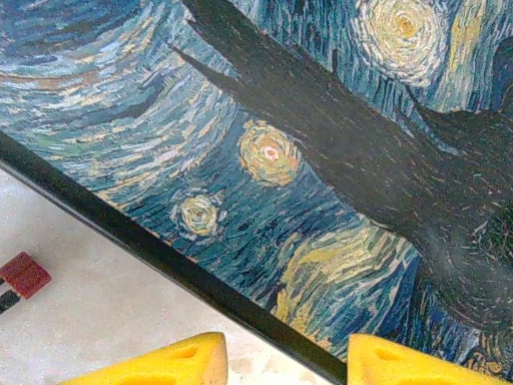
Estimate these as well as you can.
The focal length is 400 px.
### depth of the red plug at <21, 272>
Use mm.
135

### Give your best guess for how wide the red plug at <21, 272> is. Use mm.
14

